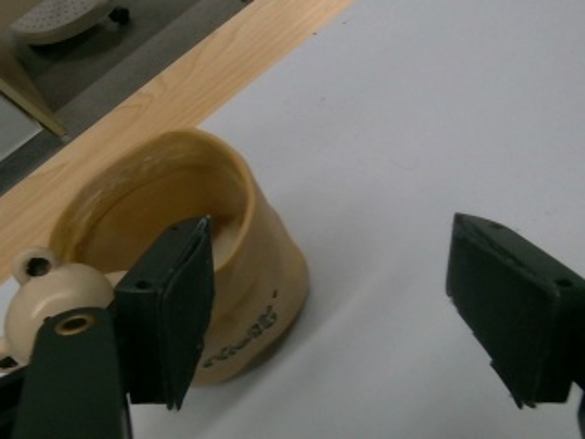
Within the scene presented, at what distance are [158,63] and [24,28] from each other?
21.62 inches

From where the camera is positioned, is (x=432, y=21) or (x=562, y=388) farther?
(x=432, y=21)

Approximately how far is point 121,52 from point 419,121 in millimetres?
1489

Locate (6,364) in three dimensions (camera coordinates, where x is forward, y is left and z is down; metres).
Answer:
(0.081, 0.059, 0.030)

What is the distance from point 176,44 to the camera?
1352 mm

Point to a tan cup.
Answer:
[253, 267]

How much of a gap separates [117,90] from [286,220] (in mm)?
1334

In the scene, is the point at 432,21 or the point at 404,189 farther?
the point at 432,21

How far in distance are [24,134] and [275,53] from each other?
1.214 meters

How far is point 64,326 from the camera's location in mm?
66

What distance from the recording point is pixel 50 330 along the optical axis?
0.210 feet

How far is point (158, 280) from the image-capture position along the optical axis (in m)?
0.072

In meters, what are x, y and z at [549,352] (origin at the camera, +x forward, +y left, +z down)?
(0.069, -0.045, 0.023)

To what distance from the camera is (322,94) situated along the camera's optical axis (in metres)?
0.235

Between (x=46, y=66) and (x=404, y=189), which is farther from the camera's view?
(x=46, y=66)

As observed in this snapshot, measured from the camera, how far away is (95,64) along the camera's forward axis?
1421mm

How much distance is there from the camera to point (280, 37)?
0.979 ft

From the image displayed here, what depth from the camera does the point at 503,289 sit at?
0.263 ft
